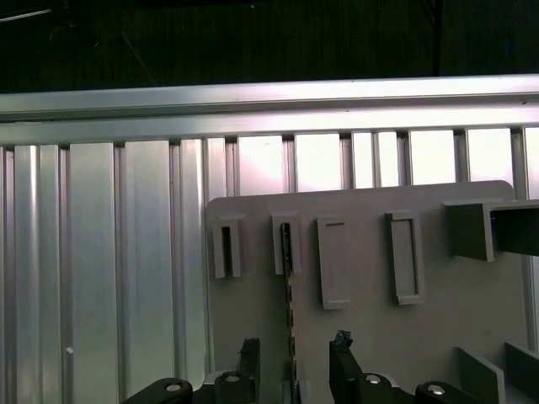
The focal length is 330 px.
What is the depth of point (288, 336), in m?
0.216
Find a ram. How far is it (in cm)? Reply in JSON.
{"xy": [288, 287], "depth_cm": 20.6}
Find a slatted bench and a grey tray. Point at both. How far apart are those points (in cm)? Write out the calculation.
Slatted bench: at (102, 253), depth ≈ 22.8 cm
Grey tray: at (472, 320), depth ≈ 21.9 cm
Difference in the image plane ≈ 25.4 cm
Depth difference = 22.8 - 21.9 = 0.9 cm
Straight-line distance = √(difference in the image plane² + depth difference²) = √(25.4² + 0.9²) = 25.4 cm
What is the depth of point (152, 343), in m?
0.227
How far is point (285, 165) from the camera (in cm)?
23.2
